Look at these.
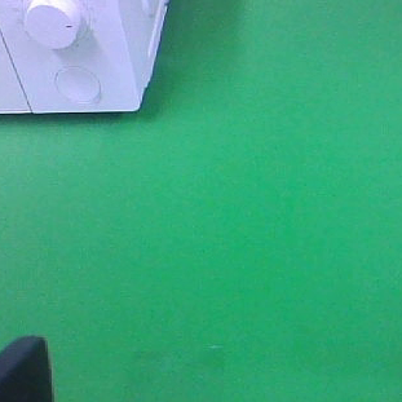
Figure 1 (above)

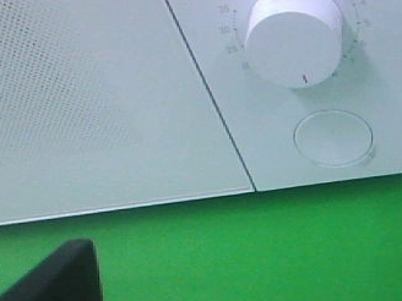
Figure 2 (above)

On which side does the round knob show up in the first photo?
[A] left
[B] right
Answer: [A]
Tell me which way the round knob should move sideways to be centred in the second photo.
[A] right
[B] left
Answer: [B]
